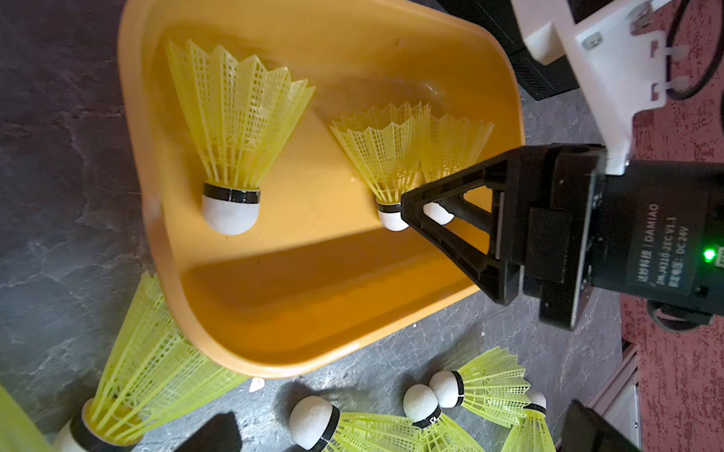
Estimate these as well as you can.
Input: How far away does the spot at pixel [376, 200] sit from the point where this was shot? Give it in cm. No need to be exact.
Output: 24 cm
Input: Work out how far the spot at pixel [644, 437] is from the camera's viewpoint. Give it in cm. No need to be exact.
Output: 59 cm
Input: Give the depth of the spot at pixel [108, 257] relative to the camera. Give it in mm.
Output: 173 mm
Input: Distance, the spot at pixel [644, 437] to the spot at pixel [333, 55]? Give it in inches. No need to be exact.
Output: 33 in
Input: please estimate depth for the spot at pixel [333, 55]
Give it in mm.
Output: 219 mm
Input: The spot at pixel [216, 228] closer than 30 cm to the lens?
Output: yes
